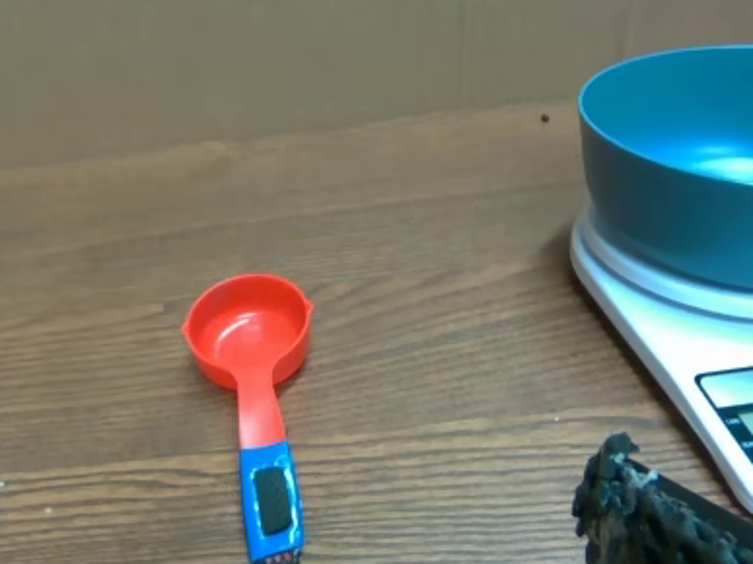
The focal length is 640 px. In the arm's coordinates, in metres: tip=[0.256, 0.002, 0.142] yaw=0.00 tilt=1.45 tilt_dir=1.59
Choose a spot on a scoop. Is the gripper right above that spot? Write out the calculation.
Scoop: at (246, 325)
Where the gripper would land: below the image
Gap right in the image ≈ -0.039 m
Gap up in the image ≈ 0.203 m
Image right, in the arm's axes = (cos(yaw), sin(yaw)) = (cos(0.00), sin(0.00)) = (1.000, 0.000)
Image up, in the arm's axes = (-sin(yaw), cos(yaw)) = (0.000, 1.000)
Move = gap right × image right + gap up × image up = -0.039 × (1.000, 0.000) + 0.203 × (0.000, 1.000) = (-0.039, 0.203) m
Target = tip + move = (0.256, 0.002) + (-0.039, 0.203) = (0.217, 0.205) m
Length of the move = √((-0.039)² + 0.203²) = 0.207 m
Lined up (within 0.02 m)? 0.207 ≥ 0.02, so no
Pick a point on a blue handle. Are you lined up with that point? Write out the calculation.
Blue handle: at (269, 469)
Where the gripper would land: below the image
Gap right in the image ≈ -0.023 m
Gap up in the image ≈ 0.107 m
Image right, in the arm's axes = (cos(yaw), sin(yaw)) = (cos(0.00), sin(0.00)) = (1.000, 0.000)
Image up, in the arm's axes = (-sin(yaw), cos(yaw)) = (0.000, 1.000)
Move = gap right × image right + gap up × image up = -0.023 × (1.000, 0.000) + 0.107 × (0.000, 1.000) = (-0.023, 0.107) m
Target = tip + move = (0.256, 0.002) + (-0.023, 0.107) = (0.233, 0.109) m
Length of the move = √((-0.023)² + 0.107²) = 0.109 m
Lined up (within 0.02 m)? 0.109 ≥ 0.02, so no
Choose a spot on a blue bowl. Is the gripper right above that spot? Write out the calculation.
Blue bowl: at (748, 135)
Where the gripper would land: below the image
Gap right in the image ≈ 0.252 m
Gap up in the image ≈ 0.278 m
Image right, in the arm's axes = (cos(yaw), sin(yaw)) = (cos(0.00), sin(0.00)) = (1.000, 0.000)
Image up, in the arm's axes = (-sin(yaw), cos(yaw)) = (0.000, 1.000)
Move = gap right × image right + gap up × image up = 0.252 × (1.000, 0.000) + 0.278 × (0.000, 1.000) = (0.252, 0.278) m
Target = tip + move = (0.256, 0.002) + (0.252, 0.278) = (0.508, 0.280) m
Length of the move = √(0.252² + 0.278²) = 0.375 m
Lined up (within 0.02 m)? 0.375 ≥ 0.02, so no
